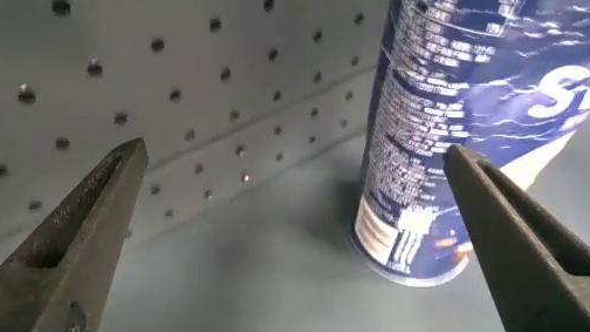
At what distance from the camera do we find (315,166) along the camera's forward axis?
24.8 centimetres

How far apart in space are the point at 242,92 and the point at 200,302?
0.108 m

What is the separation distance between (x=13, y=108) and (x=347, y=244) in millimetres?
168

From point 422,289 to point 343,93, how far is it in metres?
0.115

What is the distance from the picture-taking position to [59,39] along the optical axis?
0.118 m

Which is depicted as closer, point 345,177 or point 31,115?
point 31,115

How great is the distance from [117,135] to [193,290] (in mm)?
90

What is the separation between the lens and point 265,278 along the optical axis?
20.1cm

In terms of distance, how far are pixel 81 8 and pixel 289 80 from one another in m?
0.100

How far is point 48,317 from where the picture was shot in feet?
0.214

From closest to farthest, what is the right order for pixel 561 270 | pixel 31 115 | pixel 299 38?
pixel 561 270 → pixel 31 115 → pixel 299 38

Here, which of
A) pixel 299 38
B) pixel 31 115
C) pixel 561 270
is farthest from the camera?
pixel 299 38

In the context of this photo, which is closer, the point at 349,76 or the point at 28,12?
the point at 28,12

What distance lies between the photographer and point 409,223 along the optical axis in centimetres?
17.1

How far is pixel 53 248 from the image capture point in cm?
7.9

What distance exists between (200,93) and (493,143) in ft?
0.380

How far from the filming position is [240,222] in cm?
22.1

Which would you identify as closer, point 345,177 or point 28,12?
point 28,12

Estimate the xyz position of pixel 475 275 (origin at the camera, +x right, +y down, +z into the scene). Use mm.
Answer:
(95, 58, 207)

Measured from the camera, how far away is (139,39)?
0.134 metres

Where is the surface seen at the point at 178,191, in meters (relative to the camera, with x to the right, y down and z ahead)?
(-0.063, 0.014, 0.201)

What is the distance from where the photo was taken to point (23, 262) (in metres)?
0.073

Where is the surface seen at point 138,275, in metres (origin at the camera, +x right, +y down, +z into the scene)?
(-0.084, 0.059, 0.198)
